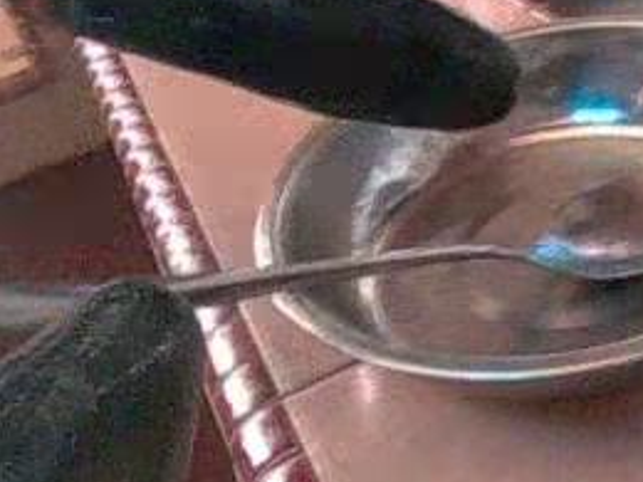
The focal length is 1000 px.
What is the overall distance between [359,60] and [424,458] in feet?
0.291

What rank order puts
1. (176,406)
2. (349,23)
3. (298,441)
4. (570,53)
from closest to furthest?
(176,406) < (349,23) < (298,441) < (570,53)

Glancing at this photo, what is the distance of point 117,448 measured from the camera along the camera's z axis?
7.8 centimetres

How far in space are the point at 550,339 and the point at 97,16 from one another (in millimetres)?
120

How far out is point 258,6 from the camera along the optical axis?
0.168 metres

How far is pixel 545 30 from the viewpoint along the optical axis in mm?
286

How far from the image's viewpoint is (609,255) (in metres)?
0.223

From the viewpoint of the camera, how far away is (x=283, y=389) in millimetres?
245

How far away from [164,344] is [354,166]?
194 millimetres

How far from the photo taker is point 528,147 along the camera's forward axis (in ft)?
0.956

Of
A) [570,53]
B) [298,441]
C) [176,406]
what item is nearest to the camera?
[176,406]

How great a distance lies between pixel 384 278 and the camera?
254 mm

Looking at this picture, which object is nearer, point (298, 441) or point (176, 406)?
point (176, 406)

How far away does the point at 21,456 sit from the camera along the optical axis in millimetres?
69

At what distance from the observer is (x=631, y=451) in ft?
0.641

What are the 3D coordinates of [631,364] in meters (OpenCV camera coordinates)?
(0.061, 0.024, 0.189)

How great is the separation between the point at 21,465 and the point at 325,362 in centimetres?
18.1

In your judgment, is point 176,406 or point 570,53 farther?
point 570,53

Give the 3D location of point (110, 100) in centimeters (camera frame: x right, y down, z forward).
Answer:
(-8.4, -5.7, 42.5)

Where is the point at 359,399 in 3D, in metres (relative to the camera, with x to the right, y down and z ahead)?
(0.009, 0.037, 0.233)

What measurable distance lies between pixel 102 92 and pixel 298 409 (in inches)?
9.44

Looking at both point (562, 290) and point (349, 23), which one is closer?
point (349, 23)

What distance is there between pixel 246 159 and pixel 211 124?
0.112ft
